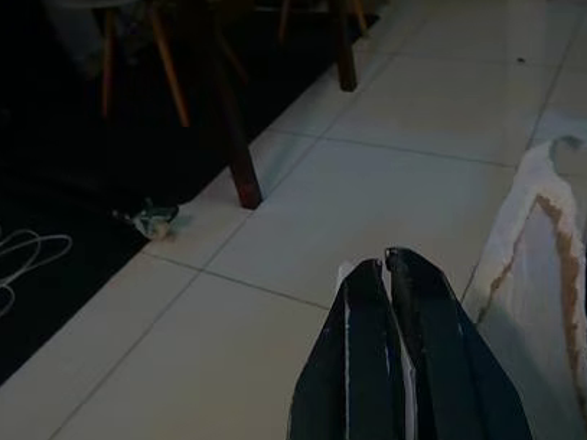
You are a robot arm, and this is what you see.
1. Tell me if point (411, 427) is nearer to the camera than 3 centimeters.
Nope.
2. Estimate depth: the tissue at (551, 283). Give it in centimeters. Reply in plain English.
It's roughly 11.1 centimeters from the lens.
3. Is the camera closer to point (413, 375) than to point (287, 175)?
Yep.
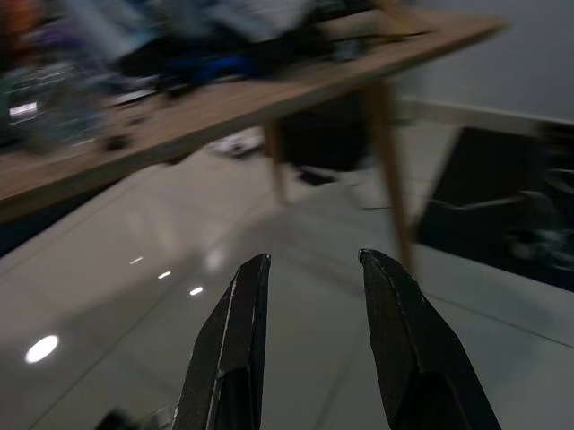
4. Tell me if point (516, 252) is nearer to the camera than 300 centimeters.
Yep.
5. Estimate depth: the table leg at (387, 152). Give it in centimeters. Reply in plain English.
It's roughly 69.4 centimeters from the lens.
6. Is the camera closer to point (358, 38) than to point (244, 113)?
Nope.
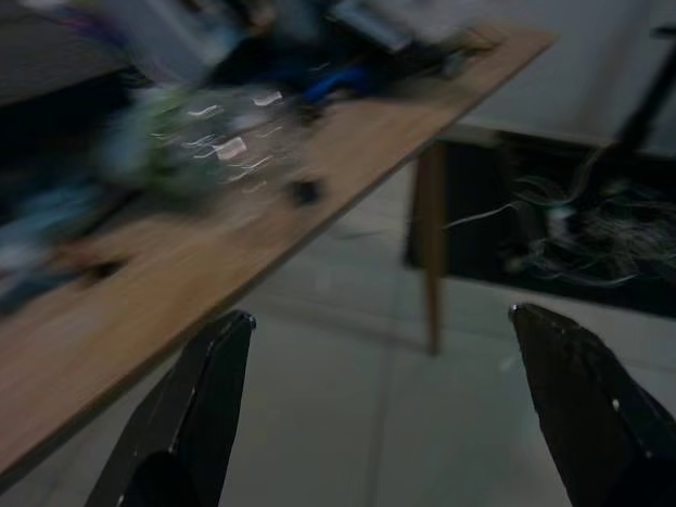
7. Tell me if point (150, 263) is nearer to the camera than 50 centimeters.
Yep.
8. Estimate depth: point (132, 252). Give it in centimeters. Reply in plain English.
It's roughly 21.9 centimeters from the lens.
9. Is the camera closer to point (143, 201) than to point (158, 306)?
Nope.
